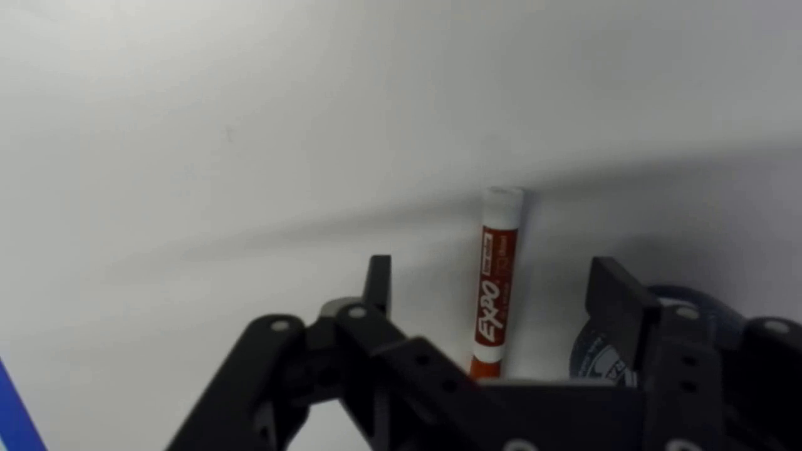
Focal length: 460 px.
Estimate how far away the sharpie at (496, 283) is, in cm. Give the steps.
Real size ≈ 1.6 cm
Endpoints: (479, 281), (511, 285)
Apparent size = √((511 − 479)² + (285 − 281)²) = 32 px
Distance = focal length × real size ÷ apparent size = 460 × 1.6 ÷ 32 = 23.0 cm
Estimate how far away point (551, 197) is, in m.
0.23
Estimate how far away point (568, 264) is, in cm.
24.3
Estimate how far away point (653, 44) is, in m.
0.21
